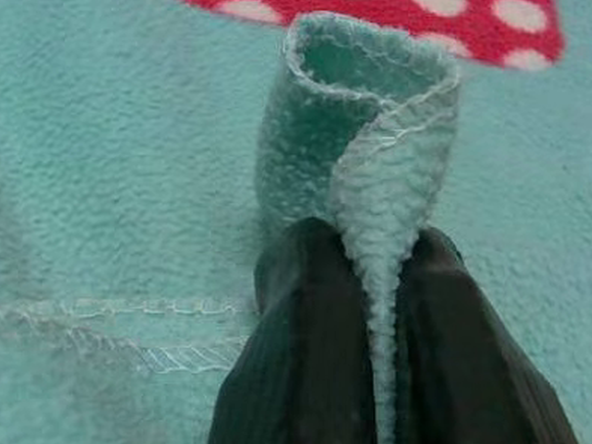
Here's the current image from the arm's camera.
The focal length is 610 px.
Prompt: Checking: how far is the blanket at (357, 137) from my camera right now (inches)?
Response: 4

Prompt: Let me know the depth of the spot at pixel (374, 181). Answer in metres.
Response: 0.08

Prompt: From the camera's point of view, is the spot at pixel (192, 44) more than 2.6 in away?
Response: Yep

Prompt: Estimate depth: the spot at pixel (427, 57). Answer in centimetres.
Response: 9

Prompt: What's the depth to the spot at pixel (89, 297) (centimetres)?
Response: 10

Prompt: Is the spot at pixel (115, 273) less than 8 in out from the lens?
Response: Yep

